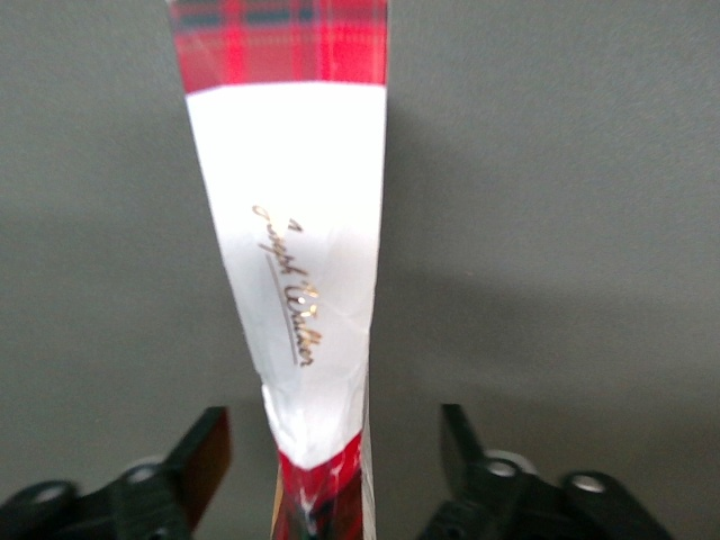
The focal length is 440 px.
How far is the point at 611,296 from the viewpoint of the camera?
19.4 cm

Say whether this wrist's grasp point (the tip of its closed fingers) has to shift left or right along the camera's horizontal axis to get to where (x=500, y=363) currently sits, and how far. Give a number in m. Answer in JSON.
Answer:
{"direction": "right", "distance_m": 0.075}

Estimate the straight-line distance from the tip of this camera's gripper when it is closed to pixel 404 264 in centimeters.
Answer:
7.0

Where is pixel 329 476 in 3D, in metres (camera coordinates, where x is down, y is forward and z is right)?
(0.040, 0.086, -0.007)

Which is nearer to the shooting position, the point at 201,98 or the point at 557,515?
the point at 201,98

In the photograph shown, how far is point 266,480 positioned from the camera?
0.217 metres

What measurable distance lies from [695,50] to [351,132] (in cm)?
17.5

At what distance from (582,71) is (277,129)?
0.153m

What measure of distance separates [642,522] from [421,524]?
156mm

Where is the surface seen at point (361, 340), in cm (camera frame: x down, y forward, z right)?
(1.2, 8.3, 0.0)

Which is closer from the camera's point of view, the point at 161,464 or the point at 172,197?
the point at 161,464

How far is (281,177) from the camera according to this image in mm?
72

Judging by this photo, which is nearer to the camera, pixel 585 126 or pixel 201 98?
pixel 201 98

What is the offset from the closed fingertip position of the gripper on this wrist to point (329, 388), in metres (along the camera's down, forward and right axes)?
(-0.031, -0.082, 0.006)

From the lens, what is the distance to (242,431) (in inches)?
8.28

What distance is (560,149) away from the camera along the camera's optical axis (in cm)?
17.8

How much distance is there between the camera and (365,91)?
7.3 centimetres

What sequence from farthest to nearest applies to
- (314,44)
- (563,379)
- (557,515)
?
(563,379), (557,515), (314,44)

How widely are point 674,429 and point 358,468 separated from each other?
0.640ft

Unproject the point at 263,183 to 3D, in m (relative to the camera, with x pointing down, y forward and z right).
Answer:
(-0.015, 0.073, -0.017)

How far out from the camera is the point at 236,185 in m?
0.074

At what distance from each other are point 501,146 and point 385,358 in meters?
0.104

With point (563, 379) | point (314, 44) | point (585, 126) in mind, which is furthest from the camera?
point (563, 379)

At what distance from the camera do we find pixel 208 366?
0.663 ft

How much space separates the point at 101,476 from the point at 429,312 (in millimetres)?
183

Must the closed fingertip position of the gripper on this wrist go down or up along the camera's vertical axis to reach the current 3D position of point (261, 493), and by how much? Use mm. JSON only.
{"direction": "down", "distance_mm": 57}

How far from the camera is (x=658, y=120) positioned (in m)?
0.176
